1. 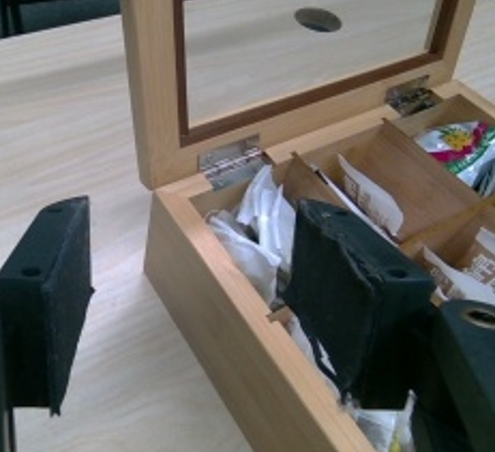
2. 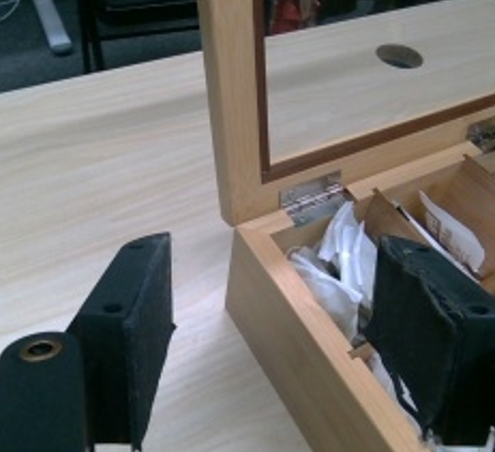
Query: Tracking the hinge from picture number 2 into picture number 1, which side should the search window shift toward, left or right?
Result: Left.
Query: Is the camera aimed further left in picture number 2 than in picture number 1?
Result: Yes.
